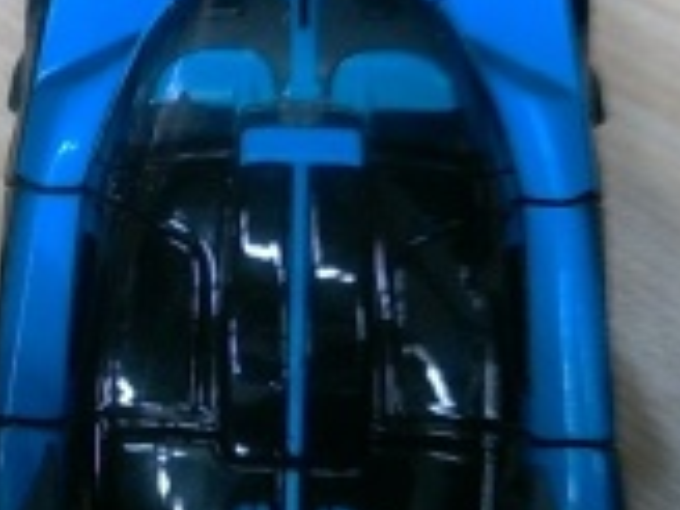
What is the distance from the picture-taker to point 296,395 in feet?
0.245

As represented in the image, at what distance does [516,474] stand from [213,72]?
4.4cm

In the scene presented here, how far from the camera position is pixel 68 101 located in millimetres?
83

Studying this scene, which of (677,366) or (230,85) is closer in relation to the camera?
(230,85)

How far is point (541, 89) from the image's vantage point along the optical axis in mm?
87

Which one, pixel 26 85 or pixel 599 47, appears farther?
pixel 599 47

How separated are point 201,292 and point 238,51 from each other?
2.4cm

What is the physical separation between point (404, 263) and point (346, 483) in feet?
0.062

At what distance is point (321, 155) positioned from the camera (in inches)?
3.18

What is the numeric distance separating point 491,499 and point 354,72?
3.9 cm

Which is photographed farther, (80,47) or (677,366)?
(677,366)

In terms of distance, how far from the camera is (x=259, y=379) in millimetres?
75

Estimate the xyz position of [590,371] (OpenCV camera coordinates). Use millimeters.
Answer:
(21, 10, 80)

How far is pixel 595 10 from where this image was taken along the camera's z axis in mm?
133

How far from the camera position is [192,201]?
0.262 feet

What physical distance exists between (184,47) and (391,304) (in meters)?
0.032

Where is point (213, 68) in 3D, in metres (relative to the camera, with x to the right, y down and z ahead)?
(-0.012, -0.018, 0.084)

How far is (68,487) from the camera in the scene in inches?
2.87

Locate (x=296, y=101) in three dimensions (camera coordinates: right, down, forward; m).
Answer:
(-0.004, -0.014, 0.083)

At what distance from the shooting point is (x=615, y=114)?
128 mm
